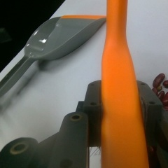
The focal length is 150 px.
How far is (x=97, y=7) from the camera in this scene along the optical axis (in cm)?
33.3

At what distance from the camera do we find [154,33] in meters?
0.192

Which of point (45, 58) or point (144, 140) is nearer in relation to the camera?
point (144, 140)

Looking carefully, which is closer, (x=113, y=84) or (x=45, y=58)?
(x=113, y=84)

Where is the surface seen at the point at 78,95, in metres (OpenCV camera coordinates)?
(-0.007, 0.016, 0.217)

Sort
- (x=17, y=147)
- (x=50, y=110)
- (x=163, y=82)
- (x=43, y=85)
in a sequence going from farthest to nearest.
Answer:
1. (x=43, y=85)
2. (x=50, y=110)
3. (x=163, y=82)
4. (x=17, y=147)

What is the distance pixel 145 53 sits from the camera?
0.603 ft

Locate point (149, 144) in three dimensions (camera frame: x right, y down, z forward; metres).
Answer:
(0.034, 0.031, 0.074)

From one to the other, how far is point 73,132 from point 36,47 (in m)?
0.331

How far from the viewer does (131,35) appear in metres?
0.218

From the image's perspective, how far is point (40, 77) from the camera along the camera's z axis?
31.1 cm

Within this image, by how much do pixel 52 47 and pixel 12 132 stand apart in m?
0.190

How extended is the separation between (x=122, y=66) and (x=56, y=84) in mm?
193

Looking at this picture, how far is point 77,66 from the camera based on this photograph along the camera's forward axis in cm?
25.6

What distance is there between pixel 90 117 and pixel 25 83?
0.285 meters

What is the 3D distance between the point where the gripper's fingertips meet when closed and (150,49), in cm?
10.8

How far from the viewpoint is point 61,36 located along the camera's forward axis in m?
0.356

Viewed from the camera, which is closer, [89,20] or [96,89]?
[96,89]

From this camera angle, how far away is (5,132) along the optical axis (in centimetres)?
27.7

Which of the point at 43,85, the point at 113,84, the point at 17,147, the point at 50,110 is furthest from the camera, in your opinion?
the point at 43,85

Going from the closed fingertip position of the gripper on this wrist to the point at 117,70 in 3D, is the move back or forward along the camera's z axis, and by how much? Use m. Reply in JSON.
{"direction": "back", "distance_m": 0.026}

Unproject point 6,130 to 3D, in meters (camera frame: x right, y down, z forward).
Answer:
(-0.131, 0.080, 0.277)

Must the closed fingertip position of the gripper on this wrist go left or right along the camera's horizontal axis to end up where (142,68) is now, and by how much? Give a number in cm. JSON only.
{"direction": "right", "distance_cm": 4.7}

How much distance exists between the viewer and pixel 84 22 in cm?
32.0

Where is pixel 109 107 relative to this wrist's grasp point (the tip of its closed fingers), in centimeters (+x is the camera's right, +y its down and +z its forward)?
(-0.9, 0.4, -3.0)

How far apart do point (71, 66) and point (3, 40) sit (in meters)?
0.140

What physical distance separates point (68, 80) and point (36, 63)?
13.9cm
